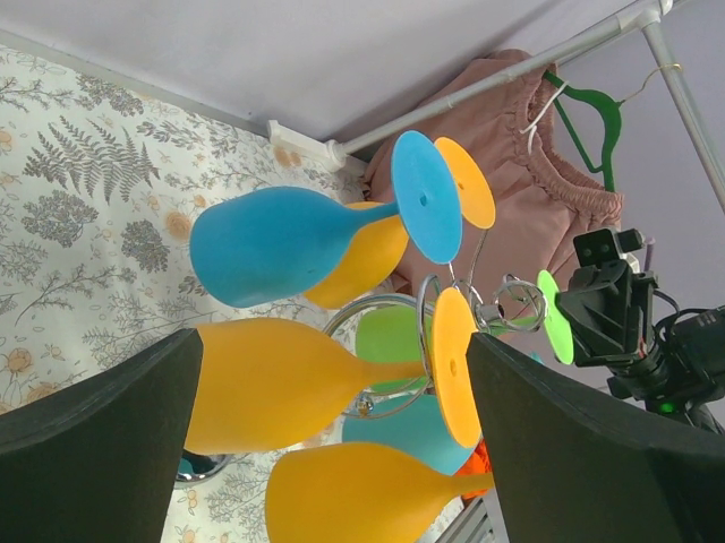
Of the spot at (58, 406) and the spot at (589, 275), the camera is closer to the spot at (58, 406).
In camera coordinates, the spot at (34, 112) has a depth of 46.7 centimetres.
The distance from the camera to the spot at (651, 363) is 47.6 centimetres.
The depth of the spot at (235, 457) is 52.3 centimetres.
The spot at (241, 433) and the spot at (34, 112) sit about 41.2 centimetres from each other.
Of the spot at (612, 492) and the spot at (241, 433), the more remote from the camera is the spot at (241, 433).
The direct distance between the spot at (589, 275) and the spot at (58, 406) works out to 48.7 centimetres.
